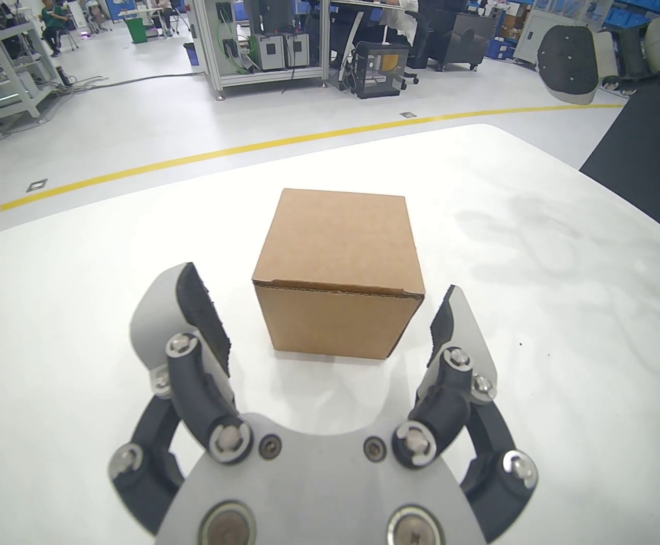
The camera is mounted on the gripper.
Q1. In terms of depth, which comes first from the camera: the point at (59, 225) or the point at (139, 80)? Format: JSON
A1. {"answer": "point at (59, 225)"}

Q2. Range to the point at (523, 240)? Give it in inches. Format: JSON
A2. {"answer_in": 10.0}

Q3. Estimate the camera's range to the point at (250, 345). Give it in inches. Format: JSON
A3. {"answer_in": 7.0}

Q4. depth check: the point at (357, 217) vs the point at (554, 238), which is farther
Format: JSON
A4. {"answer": "point at (554, 238)"}

